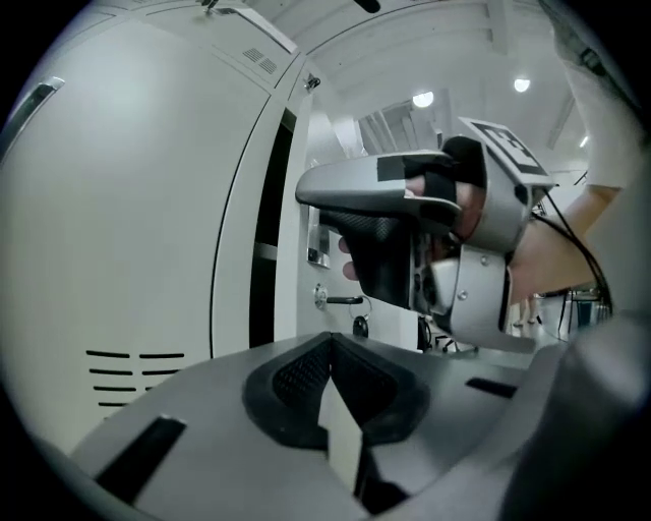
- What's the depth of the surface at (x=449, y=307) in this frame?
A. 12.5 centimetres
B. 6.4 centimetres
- B
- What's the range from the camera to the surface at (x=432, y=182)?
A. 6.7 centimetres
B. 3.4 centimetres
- A
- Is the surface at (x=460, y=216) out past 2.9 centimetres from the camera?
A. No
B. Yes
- B
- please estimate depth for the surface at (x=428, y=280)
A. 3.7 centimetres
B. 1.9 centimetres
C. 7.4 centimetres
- C
